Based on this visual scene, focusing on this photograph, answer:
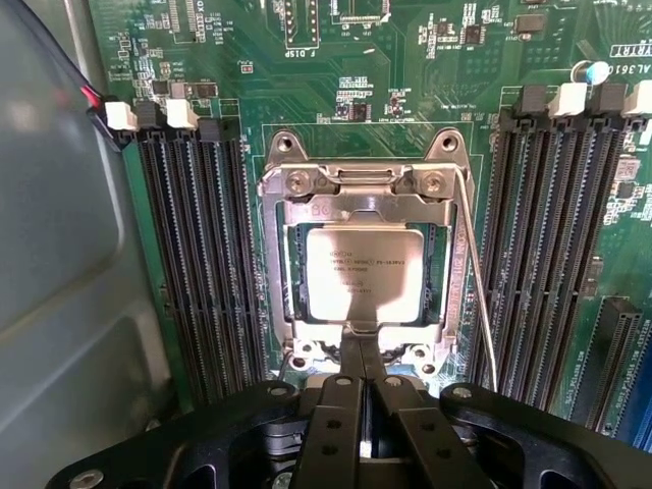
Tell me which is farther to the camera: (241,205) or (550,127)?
(241,205)

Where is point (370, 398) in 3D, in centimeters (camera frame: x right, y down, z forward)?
(1.3, 4.2, 11.2)

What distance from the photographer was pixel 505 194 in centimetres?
13.8

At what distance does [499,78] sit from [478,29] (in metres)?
0.017

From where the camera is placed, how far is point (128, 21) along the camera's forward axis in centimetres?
13.2

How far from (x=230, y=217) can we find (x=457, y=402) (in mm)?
101

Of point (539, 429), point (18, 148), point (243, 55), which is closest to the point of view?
point (539, 429)

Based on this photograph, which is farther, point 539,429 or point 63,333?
point 63,333

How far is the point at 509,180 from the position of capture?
0.443 ft

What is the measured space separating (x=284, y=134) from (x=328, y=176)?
0.070 feet

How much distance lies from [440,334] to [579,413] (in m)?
0.074

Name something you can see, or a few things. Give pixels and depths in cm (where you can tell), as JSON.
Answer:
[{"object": "thin wire lever", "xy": [479, 296]}, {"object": "cpu", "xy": [370, 274], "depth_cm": 15.0}, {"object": "green motherboard", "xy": [306, 60], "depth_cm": 13.1}]

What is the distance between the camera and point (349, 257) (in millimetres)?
148

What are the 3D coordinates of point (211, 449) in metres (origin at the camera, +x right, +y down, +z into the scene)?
(-0.024, 0.042, 0.083)

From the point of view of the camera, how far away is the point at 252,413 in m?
0.093

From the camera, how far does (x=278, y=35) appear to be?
0.129 meters

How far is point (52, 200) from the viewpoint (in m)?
0.122

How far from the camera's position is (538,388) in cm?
16.9
